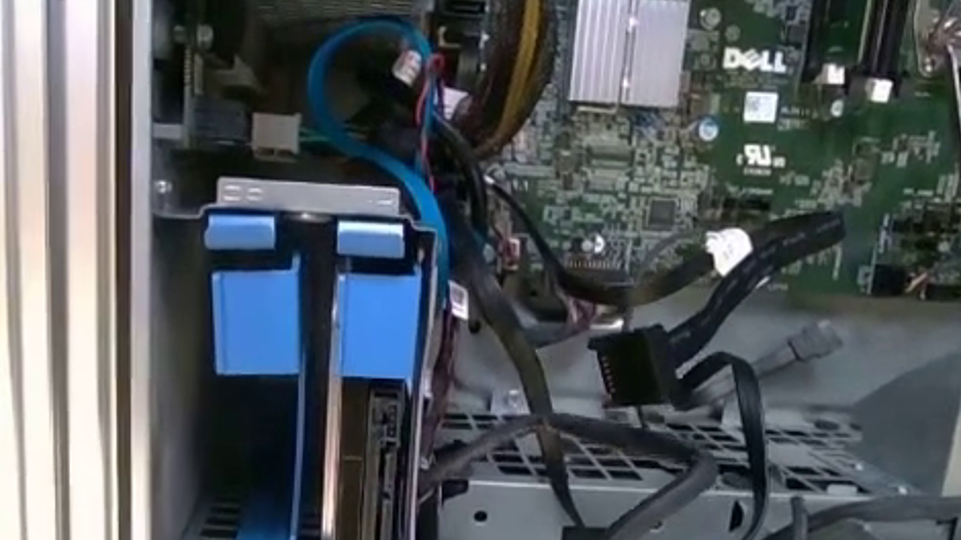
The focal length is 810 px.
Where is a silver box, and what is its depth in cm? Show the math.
Position in the image: (628, 43)
Opposite edges: (573, 43), (683, 54)
Apparent size = √((683 - 573)² + (54 - 43)²) = 111 px
True size ≈ 4.3 cm
Distance = focal length · true size / apparent size = 810 · 4.3 / 111 = 31.4 cm
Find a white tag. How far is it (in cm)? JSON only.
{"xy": [728, 244], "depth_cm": 23.0}
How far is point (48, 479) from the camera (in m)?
0.37
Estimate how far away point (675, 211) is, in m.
0.33
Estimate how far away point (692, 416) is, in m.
0.34
